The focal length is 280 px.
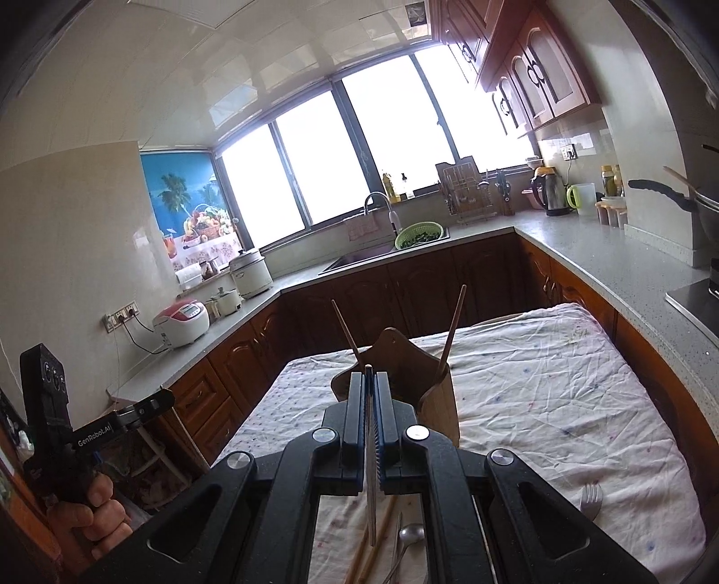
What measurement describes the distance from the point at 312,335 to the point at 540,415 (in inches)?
62.36

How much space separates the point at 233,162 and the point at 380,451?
2.865 m

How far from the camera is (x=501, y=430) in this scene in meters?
0.333

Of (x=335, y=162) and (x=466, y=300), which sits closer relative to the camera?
(x=466, y=300)

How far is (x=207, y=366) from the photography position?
1.095 m

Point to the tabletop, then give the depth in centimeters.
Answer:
[562, 387], 34.3 centimeters

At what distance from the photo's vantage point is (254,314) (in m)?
1.457

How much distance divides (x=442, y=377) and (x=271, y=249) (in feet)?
7.446

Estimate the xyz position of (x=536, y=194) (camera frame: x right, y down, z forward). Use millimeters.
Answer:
(895, -597, 1154)

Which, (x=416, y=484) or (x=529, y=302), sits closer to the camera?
(x=416, y=484)

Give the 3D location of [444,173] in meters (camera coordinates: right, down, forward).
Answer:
(0.504, -0.859, 1.558)

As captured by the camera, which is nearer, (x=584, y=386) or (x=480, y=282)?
(x=584, y=386)

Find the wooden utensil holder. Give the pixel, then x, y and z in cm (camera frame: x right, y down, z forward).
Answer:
(432, 395), at (7.1, 9.3, 27.8)

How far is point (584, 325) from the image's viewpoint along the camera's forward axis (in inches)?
17.17

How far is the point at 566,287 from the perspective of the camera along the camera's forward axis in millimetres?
709

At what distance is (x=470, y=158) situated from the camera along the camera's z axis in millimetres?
1537

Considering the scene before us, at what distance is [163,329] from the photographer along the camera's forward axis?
46.51 inches

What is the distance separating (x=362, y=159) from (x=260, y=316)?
55.22 inches

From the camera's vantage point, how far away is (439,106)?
1614mm
